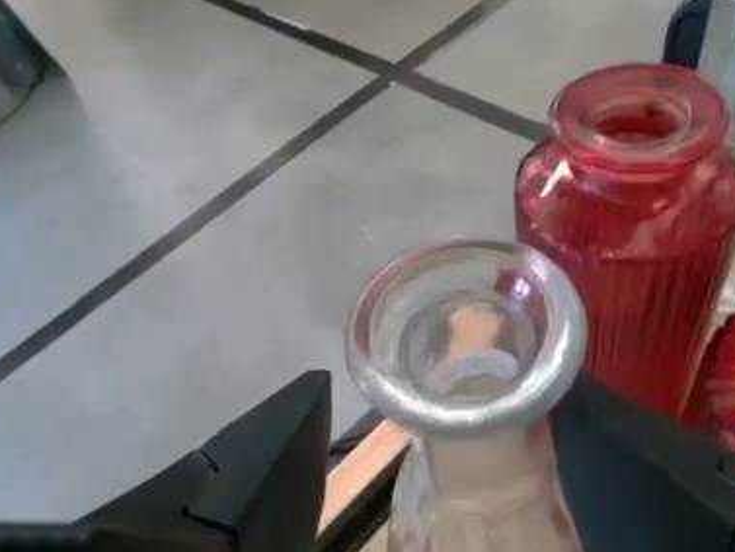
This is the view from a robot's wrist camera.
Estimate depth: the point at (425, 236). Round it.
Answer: 157 cm or so.
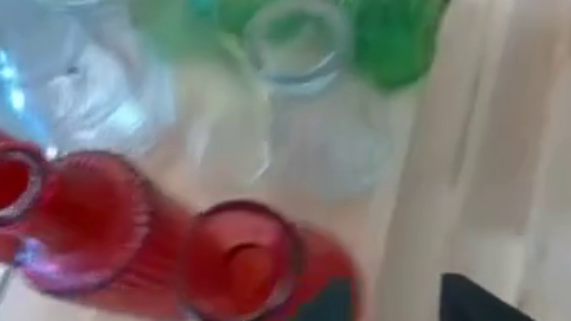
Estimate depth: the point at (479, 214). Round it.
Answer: 31 cm or so.
